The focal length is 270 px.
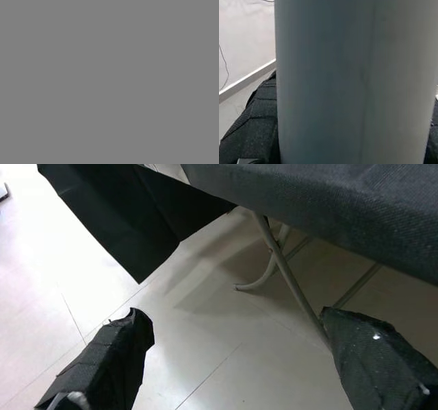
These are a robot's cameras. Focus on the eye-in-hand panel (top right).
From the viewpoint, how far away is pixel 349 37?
0.182ft

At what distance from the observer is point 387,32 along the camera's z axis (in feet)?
0.180

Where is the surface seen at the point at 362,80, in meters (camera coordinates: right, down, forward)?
(0.007, 0.000, 0.058)

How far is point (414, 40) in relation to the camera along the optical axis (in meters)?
0.057

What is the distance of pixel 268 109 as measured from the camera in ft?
0.237

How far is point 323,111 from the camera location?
5.9cm

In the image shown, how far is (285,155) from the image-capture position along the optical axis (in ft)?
0.206

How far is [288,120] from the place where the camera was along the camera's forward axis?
0.060m

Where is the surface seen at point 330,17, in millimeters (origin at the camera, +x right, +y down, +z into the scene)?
(0, -13, 55)

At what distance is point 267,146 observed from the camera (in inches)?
2.42

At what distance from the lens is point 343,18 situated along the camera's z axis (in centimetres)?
5.4

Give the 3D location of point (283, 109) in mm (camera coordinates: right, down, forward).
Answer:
(-10, 6, 61)

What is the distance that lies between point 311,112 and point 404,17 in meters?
0.028

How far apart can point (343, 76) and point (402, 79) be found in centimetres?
1.3
